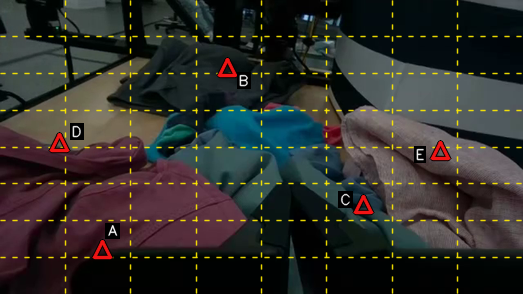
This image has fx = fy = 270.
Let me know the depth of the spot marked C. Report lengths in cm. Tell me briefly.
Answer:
24.0 cm or so.
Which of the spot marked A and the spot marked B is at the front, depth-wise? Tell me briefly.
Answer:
The spot marked A is closest.
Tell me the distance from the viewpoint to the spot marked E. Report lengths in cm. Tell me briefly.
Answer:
22.6 cm or so.
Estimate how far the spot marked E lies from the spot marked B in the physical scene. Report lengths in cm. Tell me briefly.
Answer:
I get 45.4 cm.
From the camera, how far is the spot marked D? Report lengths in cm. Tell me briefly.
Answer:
That's 33.8 cm.
